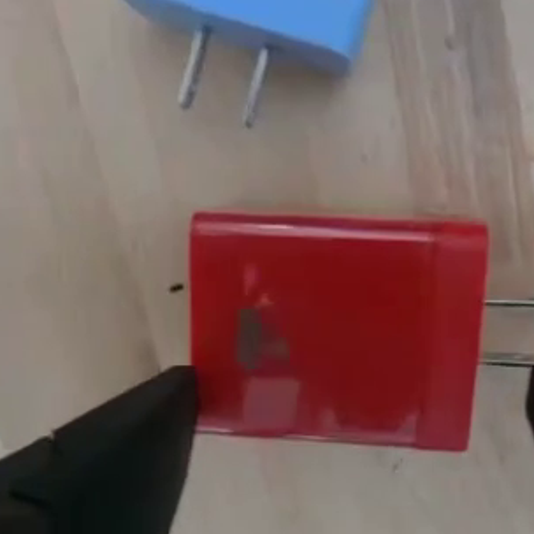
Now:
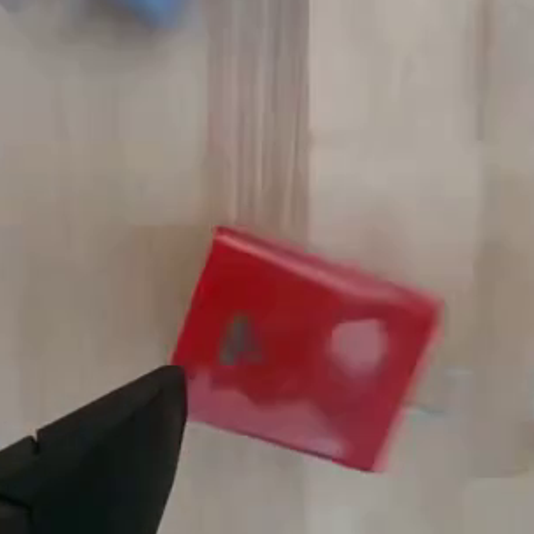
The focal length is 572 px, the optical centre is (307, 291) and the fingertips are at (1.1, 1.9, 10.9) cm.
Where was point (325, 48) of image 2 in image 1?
[530, 50]
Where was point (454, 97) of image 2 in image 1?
out of view
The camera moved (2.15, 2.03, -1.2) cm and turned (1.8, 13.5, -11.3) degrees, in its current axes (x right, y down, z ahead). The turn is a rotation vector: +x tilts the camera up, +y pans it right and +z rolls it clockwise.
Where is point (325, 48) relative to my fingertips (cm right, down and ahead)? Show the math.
In image 1: (530, 50)
Lens distortion: small
With the camera's turn undone = (530, 50) rotated by (-1.8, -13.5, 11.3) degrees = (421, 118)
Parallax in x = 421 - 325 = 96 px
Pixels from centre = 421 - 307 = 114 px
Depth = (focal length * move right - pixels from centre * move ahead) / parallax = (572 * 2.15 - 114 * (-1.2)) / 96 = (1229.8 - (-136.8)) / 96 = 1366.6 / 96 = 14.2 cm
Right of the camera = (x - centre x) * depth / focal length = (325 - 307) * 14.2 / 572 = 0.4 cm
Down from the camera = (y - centre y) * depth / focal length = (48 - 291) * 14.2 / 572 = -6.0 cm
From the fingertips = (right, down, depth) - fingertips = (0.4, -6.0, 14.2) - (1.1, 1.9, 10.9) = (-0.7, -7.9, 3.3) cm
Between the fingers? no
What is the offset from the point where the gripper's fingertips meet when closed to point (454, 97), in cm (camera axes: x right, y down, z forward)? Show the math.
In image 1: out of view, so can't triangulate
Depth by eye ~ 14.8 cm
Right of the camera = (x - centre x) * depth / focal length = (454 - 307) * 14.8 / 572 = 3.8 cm
Down from the camera = (y - centre y) * depth / focal length = (97 - 291) * 14.8 / 572 = -5.0 cm
From the fingertips = (right, down, depth) - fingertips = (3.8, -5.0, 14.8) - (1.1, 1.9, 10.9) = (2.7, -6.9, 3.9) cm
Between the fingers? no
